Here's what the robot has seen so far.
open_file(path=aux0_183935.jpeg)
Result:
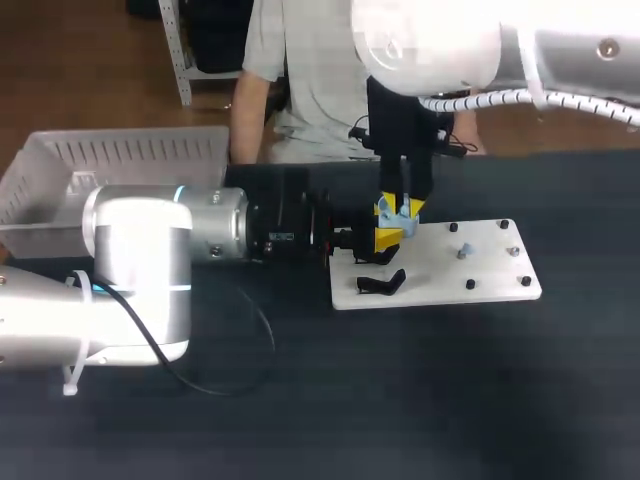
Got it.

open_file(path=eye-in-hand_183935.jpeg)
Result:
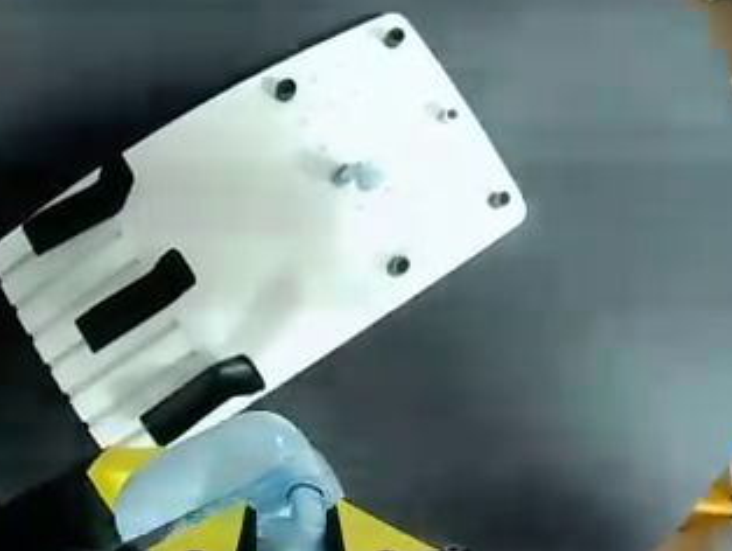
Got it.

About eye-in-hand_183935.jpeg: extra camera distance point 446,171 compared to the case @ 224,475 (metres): 0.199
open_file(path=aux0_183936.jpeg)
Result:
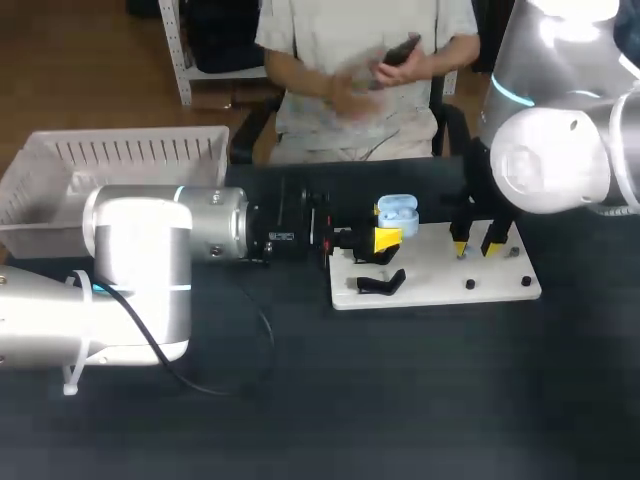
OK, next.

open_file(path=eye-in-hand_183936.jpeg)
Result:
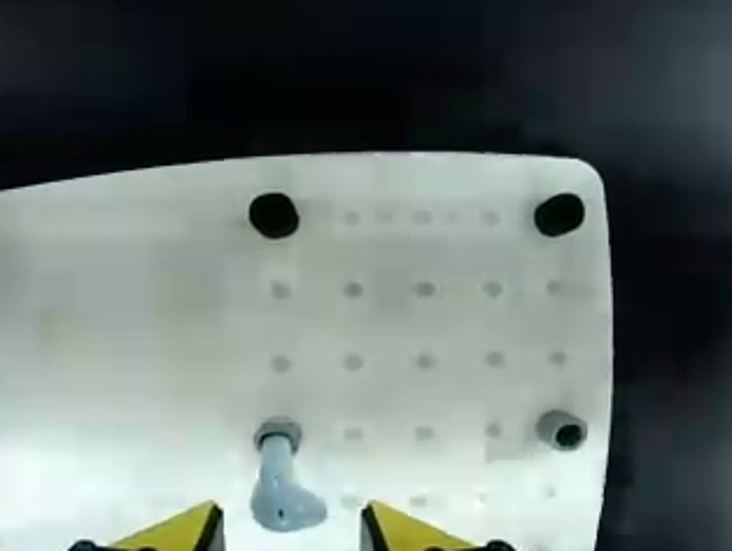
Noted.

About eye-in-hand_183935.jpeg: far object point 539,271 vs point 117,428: point 539,271
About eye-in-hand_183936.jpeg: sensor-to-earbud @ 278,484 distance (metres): 0.105
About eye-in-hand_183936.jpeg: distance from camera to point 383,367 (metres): 0.134
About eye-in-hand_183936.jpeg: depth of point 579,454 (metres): 0.133
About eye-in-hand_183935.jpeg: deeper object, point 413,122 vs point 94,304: point 413,122
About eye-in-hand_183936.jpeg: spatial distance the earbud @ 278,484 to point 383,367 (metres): 0.044
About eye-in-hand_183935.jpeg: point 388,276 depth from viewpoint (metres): 0.285
